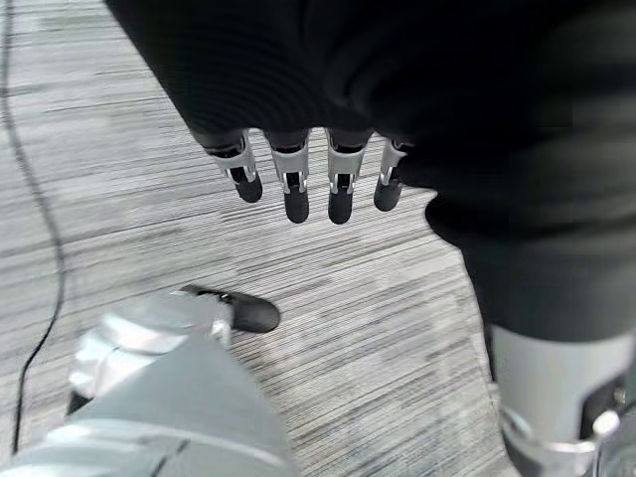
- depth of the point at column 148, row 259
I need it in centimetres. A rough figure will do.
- Estimated at 49 cm.
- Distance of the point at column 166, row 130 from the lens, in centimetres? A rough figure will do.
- It's about 52 cm away.
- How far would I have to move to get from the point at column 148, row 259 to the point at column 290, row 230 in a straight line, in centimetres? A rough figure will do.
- About 24 cm, straight-line.
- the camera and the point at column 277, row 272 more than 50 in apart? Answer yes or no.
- No
